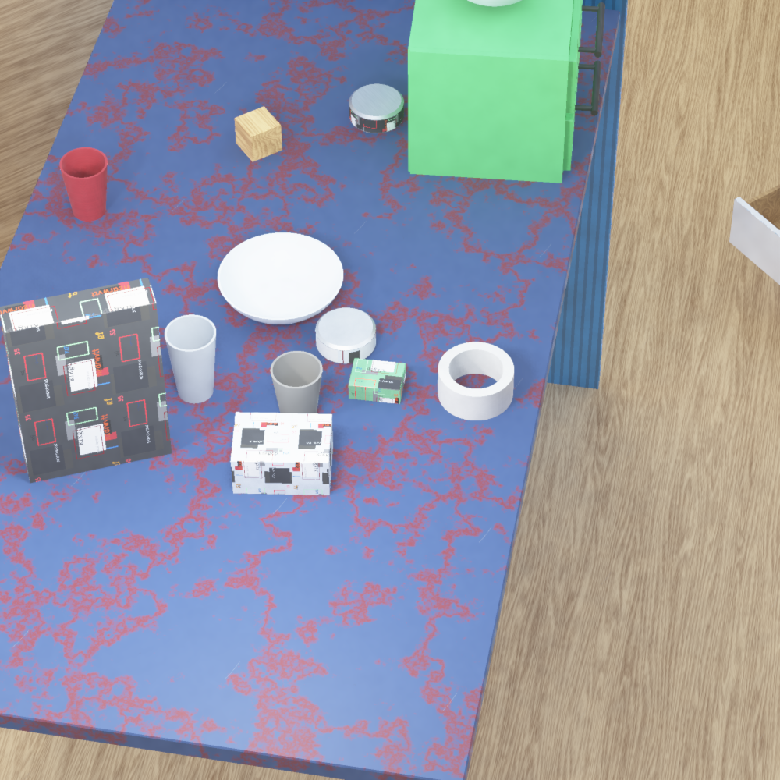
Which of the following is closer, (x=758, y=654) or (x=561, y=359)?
(x=758, y=654)

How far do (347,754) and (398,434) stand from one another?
53.8 centimetres

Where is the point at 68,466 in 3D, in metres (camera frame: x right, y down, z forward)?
(-0.434, 0.103, 3.438)

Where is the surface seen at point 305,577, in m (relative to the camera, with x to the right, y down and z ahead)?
(-0.110, 0.245, 3.325)

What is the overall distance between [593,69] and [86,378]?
1052 mm

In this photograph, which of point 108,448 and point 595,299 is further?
point 595,299

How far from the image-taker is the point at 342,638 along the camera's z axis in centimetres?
325.5

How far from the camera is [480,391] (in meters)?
3.487

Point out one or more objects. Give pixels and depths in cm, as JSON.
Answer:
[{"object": "block", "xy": [258, 133], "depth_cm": 385.6}, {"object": "bowl", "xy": [280, 278], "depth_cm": 370.7}]

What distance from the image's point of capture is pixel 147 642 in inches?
128.09

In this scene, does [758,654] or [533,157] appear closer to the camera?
[533,157]

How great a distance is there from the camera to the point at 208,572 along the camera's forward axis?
3333 mm

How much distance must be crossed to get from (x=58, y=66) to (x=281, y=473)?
1514 mm

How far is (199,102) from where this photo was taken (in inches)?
156.95

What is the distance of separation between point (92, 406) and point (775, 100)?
7.886 ft

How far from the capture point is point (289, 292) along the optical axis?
12.095ft

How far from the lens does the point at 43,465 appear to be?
342.3 cm

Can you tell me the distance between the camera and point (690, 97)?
5360 millimetres
